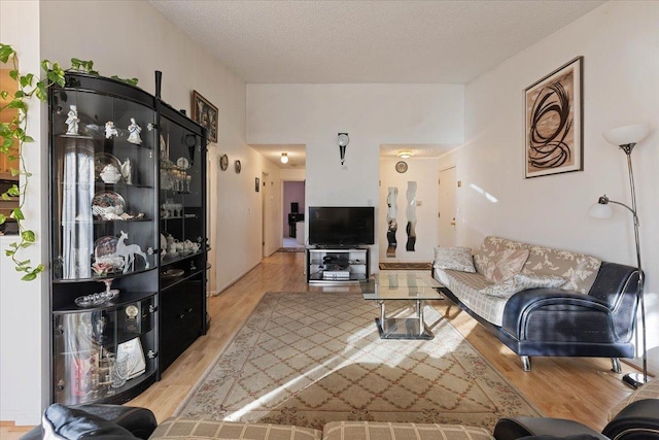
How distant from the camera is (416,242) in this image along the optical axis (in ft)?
22.0

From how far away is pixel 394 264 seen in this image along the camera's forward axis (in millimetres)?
6445

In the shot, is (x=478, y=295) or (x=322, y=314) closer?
(x=478, y=295)

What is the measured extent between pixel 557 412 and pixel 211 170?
4245 millimetres

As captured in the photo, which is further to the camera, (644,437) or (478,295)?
(478,295)

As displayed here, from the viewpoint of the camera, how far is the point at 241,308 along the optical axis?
3715mm

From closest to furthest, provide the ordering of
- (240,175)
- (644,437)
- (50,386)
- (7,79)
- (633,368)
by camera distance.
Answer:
(644,437) → (50,386) → (633,368) → (7,79) → (240,175)

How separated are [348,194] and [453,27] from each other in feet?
9.13

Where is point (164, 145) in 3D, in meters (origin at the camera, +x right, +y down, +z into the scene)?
(-1.32, -0.59, 2.39)

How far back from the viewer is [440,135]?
5297mm

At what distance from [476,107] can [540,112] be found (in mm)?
1506

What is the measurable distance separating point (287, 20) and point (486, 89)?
3135 mm

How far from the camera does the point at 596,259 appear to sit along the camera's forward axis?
8.48 ft

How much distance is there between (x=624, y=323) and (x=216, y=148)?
4.66 m

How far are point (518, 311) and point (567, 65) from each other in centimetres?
263

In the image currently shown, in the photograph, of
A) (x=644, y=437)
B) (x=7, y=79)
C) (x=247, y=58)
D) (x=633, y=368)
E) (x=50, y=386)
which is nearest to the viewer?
(x=644, y=437)

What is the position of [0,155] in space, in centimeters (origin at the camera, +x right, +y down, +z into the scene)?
(-436, -86, 397)

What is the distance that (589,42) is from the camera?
9.45 feet

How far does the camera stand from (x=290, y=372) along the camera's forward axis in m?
2.27

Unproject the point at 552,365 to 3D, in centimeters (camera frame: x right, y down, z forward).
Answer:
(181, 118, 243)

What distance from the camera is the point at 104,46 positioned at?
233 cm

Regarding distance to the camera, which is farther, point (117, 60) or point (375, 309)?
point (375, 309)

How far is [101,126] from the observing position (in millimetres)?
1940
